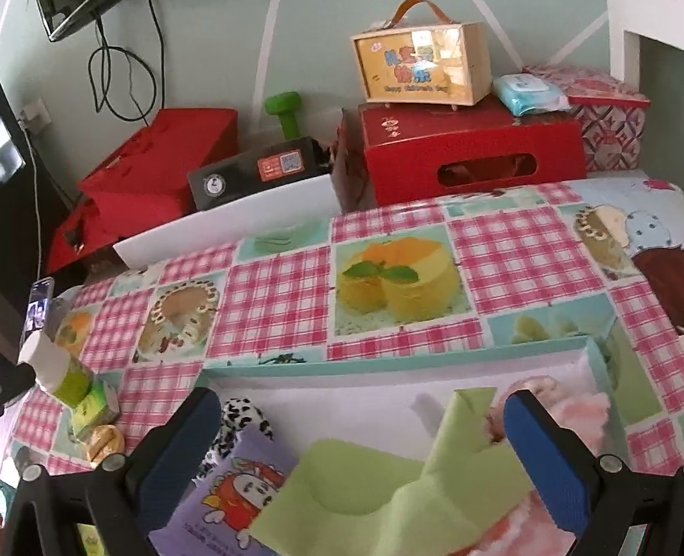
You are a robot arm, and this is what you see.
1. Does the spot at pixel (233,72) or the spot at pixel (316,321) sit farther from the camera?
the spot at pixel (233,72)
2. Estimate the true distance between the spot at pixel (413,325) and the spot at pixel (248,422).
14.4 cm
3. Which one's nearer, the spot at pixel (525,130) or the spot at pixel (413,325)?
the spot at pixel (413,325)
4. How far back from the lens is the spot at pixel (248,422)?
20.8 cm
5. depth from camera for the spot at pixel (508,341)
22.7 cm
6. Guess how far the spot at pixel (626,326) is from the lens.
19.6 cm
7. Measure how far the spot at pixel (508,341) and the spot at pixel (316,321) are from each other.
16.0 cm
